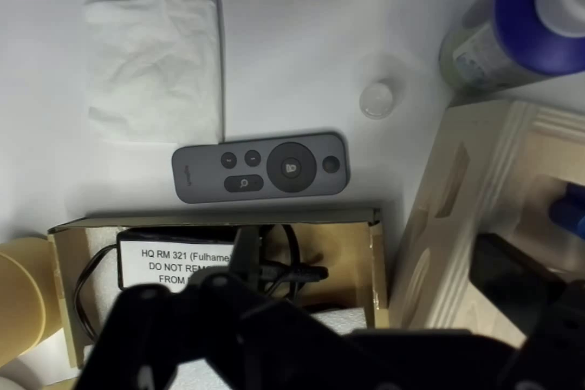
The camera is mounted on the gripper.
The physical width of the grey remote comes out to 5 centimetres.
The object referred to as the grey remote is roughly 14 centimetres long.
